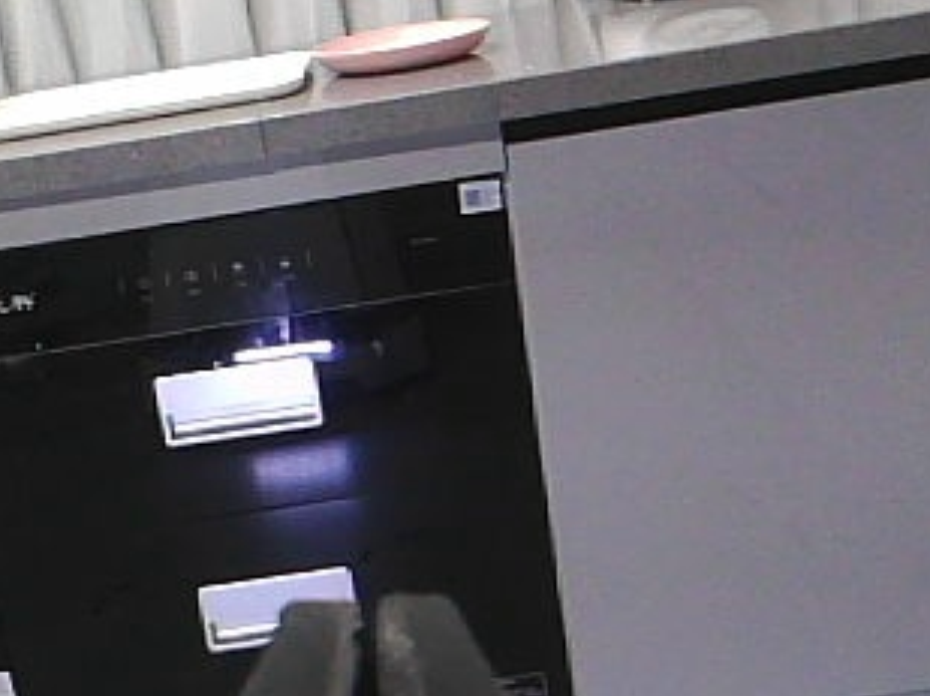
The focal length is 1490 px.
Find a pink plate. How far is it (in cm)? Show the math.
Pixel: (419, 43)
Edges: (324, 60), (484, 33)
Apparent size = √((484 − 324)² + (60 − 33)²) = 162 px
Real size ≈ 17.2 cm
Distance = focal length × real size ÷ apparent size = 1490 × 17.2 ÷ 162 = 158.2 cm
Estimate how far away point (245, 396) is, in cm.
152.3
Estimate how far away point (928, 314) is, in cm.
148.8
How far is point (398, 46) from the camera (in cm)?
155.3
